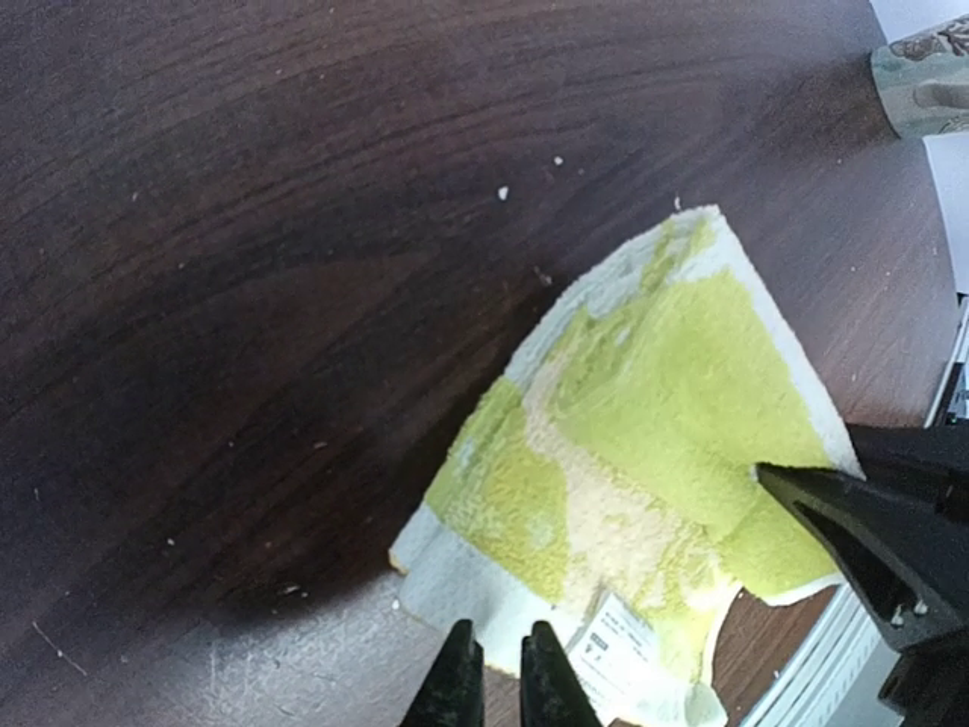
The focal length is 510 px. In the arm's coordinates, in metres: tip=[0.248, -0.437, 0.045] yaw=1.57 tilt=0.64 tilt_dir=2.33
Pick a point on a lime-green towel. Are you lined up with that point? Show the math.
Lime-green towel: pixel (597, 473)
Where the gripper would land if lowered straight down: (476, 619)
Error right in the image ≈ 0.036 m
Error up in the image ≈ 0.030 m
Image right, in the arm's axes = (cos(yaw), sin(yaw)) = (cos(1.57), sin(1.57)) = (0.001, 1.000)
Image up, in the arm's axes = (-sin(yaw), cos(yaw)) = (-1.000, 0.001)
Move = error right * image right + error up * image up = 0.036 * (0.001, 1.000) + 0.030 * (-1.000, 0.001) = (-0.030, 0.036) m
New position = tip + move = (0.248, -0.437) + (-0.030, 0.036) = (0.218, -0.401) m
Length of the move = sqrt((-0.030)^2 + 0.036^2) = 0.047 m
Lined up (within 0.02 m)? 0.047 >= 0.02, so no
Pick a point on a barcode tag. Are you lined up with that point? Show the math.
Barcode tag: pixel (613, 650)
Where the gripper would land if lowered straight down: (476, 619)
Error right in the image ≈ 0.042 m
Error up in the image ≈ -0.021 m
Image right, in the arm's axes = (cos(yaw), sin(yaw)) = (cos(1.57), sin(1.57)) = (0.001, 1.000)
Image up, in the arm's axes = (-sin(yaw), cos(yaw)) = (-1.000, 0.001)
Move = error right * image right + error up * image up = 0.042 * (0.001, 1.000) + (-0.021) * (-1.000, 0.001) = (0.021, 0.042) m
New position = tip + move = (0.248, -0.437) + (0.021, 0.042) = (0.269, -0.395) m
Length of the move = sqrt(0.021^2 + 0.042^2) = 0.047 m
Lined up (within 0.02 m)? 0.047 >= 0.02, so no
